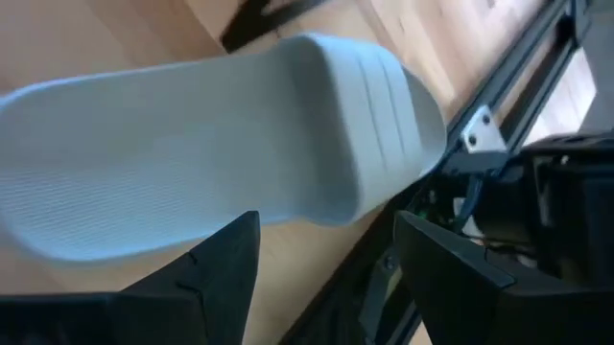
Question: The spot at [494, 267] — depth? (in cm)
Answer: 7 cm

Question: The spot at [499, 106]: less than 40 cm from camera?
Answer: yep

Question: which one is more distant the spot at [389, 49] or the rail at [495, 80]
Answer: the rail at [495, 80]

